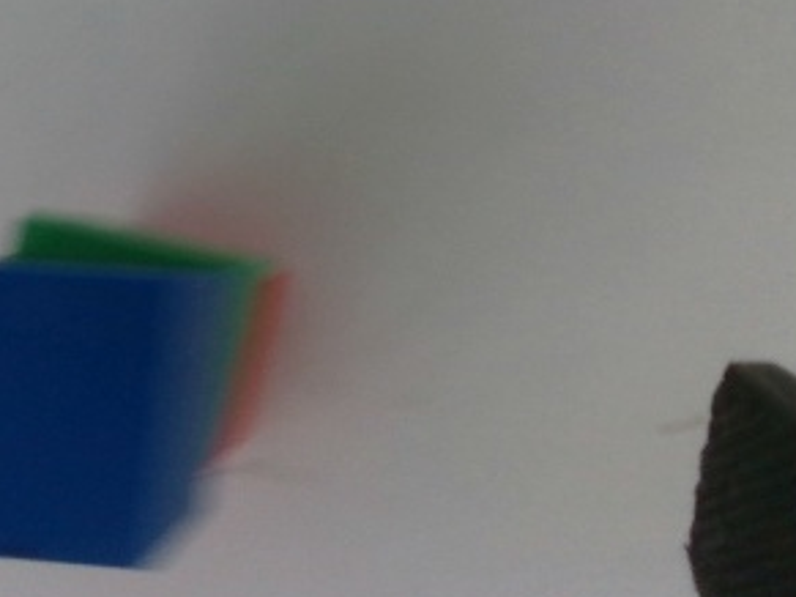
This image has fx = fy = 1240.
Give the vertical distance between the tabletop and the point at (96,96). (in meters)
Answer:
0.000
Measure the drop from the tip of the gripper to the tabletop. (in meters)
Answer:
0.243
